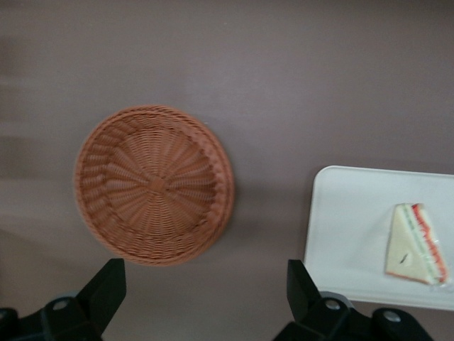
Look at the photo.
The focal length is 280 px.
The real-world width of the sandwich at (418, 244) is close to 9.1 centimeters.
Measured from the camera, the round reddish-brown wicker basket at (152, 185) is 53.1 centimeters away.
